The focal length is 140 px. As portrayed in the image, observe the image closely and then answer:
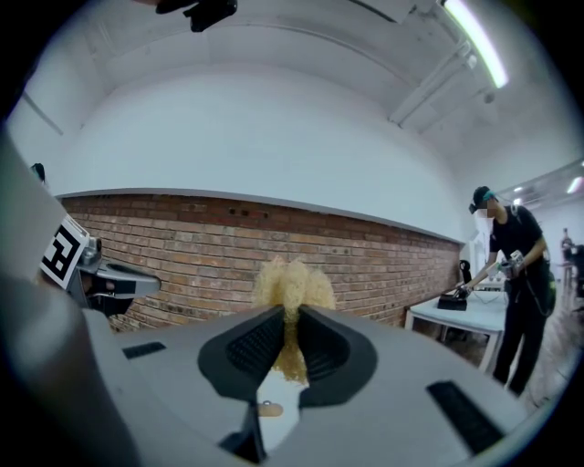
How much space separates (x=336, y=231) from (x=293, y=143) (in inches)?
24.27

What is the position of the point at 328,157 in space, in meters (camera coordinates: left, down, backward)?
(-0.225, -0.502, -0.797)

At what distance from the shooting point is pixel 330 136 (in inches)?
33.05

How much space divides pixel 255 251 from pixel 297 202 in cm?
34.2

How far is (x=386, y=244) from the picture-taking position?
3.188ft

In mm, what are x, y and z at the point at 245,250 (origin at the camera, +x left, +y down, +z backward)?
(259, 79, -724)

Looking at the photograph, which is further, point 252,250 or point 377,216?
point 377,216

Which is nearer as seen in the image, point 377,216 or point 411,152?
point 377,216

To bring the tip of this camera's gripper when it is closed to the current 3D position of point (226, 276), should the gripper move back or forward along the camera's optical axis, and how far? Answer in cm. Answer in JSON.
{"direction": "forward", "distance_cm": 57.1}

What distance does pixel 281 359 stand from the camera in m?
0.102

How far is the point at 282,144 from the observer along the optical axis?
0.732 metres

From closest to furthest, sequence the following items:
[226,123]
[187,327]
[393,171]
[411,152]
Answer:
[187,327]
[226,123]
[393,171]
[411,152]

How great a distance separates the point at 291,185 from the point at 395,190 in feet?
2.823

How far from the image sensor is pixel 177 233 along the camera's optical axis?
642 mm

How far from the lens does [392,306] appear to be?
904 millimetres

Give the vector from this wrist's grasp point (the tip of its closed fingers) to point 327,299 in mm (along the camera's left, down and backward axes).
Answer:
(-38, 5, -9)

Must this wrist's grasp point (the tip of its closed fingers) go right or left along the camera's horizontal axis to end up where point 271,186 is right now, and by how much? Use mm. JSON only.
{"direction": "left", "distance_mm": 101}

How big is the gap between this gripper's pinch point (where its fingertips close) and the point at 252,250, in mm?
663

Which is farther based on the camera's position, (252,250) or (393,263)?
(393,263)

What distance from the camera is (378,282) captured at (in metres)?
0.900

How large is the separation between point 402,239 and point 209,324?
1412 millimetres

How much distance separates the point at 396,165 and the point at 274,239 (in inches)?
49.16

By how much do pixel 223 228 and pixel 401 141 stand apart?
6.297 feet

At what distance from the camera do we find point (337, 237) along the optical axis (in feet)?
2.853

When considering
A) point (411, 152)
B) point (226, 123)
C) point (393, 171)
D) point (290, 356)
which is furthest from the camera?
point (411, 152)

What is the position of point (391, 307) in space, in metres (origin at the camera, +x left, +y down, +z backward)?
(-0.803, 0.584, -0.901)

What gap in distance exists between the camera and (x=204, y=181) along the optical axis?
595 mm
